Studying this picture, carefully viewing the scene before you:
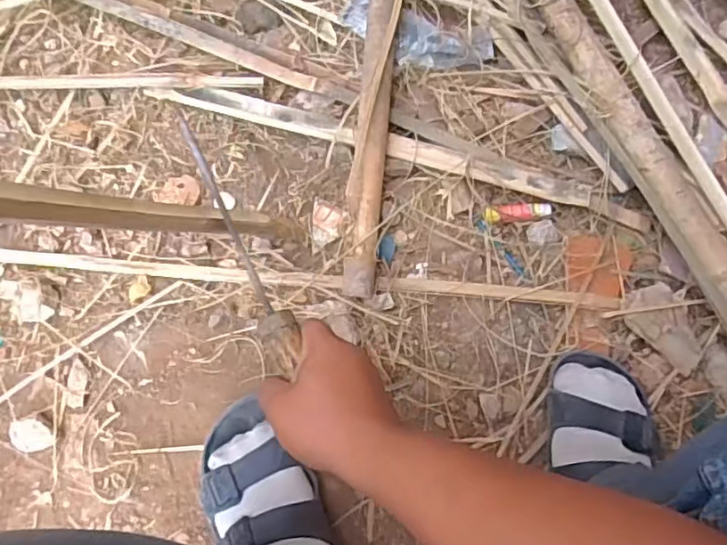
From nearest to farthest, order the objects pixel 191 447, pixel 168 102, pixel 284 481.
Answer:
pixel 284 481, pixel 191 447, pixel 168 102

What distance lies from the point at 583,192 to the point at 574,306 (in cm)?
12.6

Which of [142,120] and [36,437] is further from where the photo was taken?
[142,120]

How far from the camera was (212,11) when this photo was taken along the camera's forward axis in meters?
0.71

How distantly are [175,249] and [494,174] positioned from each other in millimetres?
370

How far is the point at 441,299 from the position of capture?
2.229 ft

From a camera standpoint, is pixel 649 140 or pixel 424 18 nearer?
pixel 649 140

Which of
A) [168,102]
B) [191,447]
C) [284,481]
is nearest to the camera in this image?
[284,481]

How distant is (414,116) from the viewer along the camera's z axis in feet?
2.27

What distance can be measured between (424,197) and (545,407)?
266 mm

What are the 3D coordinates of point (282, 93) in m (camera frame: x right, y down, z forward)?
(-0.096, -0.214, 0.707)

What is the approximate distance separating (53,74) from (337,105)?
0.35 metres

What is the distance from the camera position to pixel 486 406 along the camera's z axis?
650mm

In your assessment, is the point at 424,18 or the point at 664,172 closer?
the point at 664,172

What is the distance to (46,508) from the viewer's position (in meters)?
0.63

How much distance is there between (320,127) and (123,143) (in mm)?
235

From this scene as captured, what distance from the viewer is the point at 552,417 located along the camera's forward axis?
2.033 ft

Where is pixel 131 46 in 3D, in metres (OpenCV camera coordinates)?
(-0.276, -0.269, 0.710)

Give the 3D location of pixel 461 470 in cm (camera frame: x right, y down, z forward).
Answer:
(5.3, 10.7, 32.5)

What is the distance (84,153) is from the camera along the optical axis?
0.70 m

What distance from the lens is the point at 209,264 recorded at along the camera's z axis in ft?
2.23

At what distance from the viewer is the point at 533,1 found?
676 mm

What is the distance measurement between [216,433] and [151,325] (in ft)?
0.48
